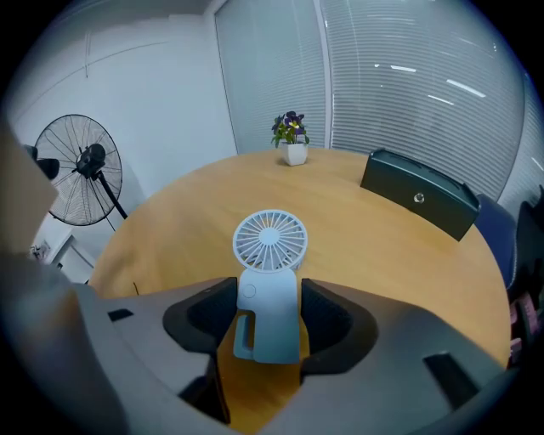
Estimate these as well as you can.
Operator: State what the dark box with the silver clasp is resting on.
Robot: the wooden table
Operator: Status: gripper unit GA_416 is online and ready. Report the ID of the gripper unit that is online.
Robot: GA_416
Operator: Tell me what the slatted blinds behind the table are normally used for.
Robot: blocking light and giving privacy
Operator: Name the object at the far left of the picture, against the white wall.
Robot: a black standing fan
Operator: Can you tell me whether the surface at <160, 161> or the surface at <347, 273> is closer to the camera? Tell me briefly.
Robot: The closer one is the surface at <347, 273>.
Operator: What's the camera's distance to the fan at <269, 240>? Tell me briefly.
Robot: About 109 millimeters.
